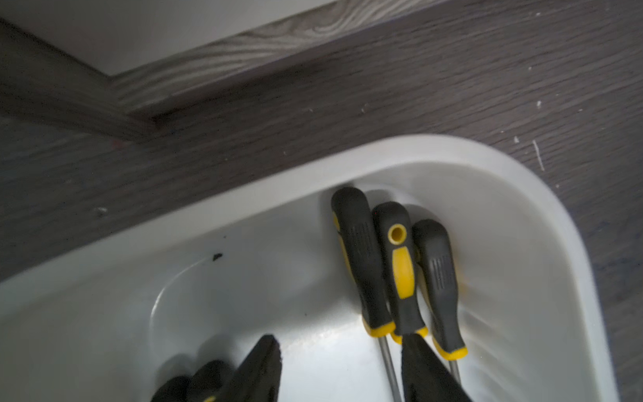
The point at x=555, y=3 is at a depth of 0.119 m.
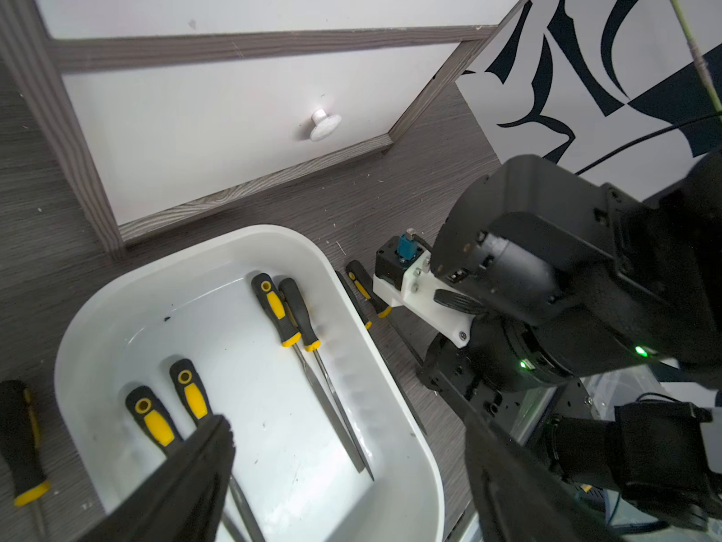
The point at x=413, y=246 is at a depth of 0.244 m.
